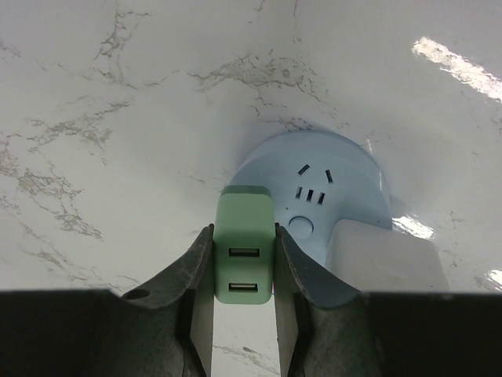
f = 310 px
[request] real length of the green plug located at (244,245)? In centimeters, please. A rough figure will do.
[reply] ~5 cm.
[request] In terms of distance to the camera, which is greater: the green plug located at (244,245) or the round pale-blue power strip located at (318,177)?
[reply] The round pale-blue power strip.
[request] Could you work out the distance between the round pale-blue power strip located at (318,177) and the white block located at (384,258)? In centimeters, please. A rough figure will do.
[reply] ~5 cm.
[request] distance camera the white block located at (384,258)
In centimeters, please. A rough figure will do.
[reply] ~14 cm.
